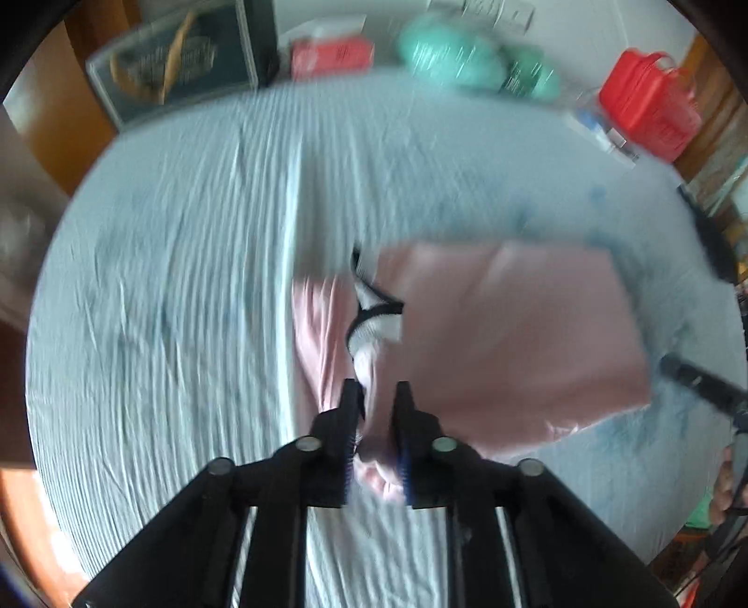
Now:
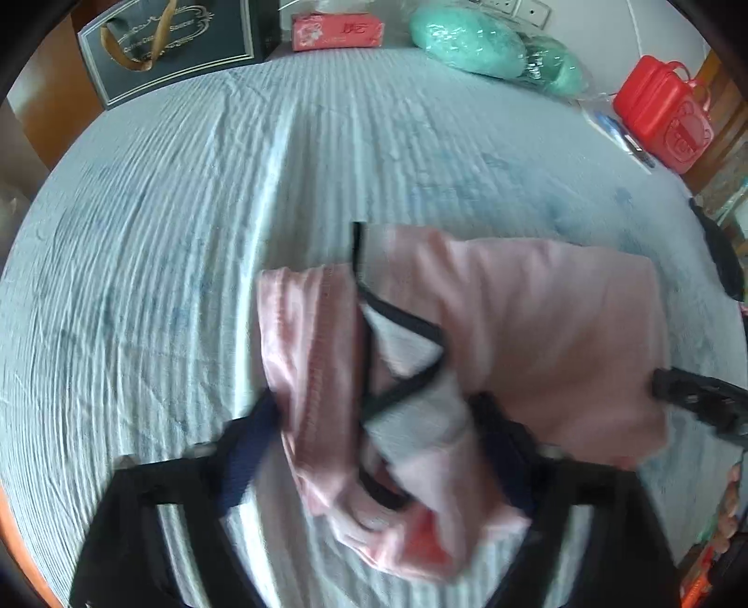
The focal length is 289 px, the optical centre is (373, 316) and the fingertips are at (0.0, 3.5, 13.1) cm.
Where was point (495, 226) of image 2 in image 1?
[470, 235]
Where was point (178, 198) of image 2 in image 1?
[214, 224]
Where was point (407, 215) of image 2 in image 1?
[398, 231]
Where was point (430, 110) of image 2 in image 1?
[418, 132]
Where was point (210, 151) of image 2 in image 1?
[235, 182]
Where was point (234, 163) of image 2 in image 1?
[258, 193]
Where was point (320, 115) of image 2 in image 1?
[323, 147]
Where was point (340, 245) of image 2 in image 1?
[347, 261]
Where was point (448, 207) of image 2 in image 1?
[431, 222]
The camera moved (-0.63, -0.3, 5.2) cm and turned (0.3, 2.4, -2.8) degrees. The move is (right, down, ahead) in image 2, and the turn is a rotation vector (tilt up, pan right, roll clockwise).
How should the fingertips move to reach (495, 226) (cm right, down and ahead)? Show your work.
Match in image 1: (470, 235)
Lens distortion: too large to triangulate
Estimated depth ≈ 16.3 cm
Right of the camera ≈ 7.7 cm
Down from the camera ≈ -5.6 cm
From the fingertips = (right, down, depth) - fingertips = (7.7, -5.6, 16.3) - (0.0, 3.5, 13.1) = (7.7, -9.1, 3.2) cm
Between the fingers? no
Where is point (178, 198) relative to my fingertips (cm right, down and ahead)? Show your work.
Match in image 1: (214, 224)
Lens distortion: too large to triangulate
Estimated depth ≈ 14.9 cm
Right of the camera ≈ -13.1 cm
Down from the camera ≈ -7.9 cm
From the fingertips = (right, down, depth) - fingertips = (-13.1, -7.9, 14.9) - (0.0, 3.5, 13.1) = (-13.1, -11.4, 1.8) cm
Between the fingers? no
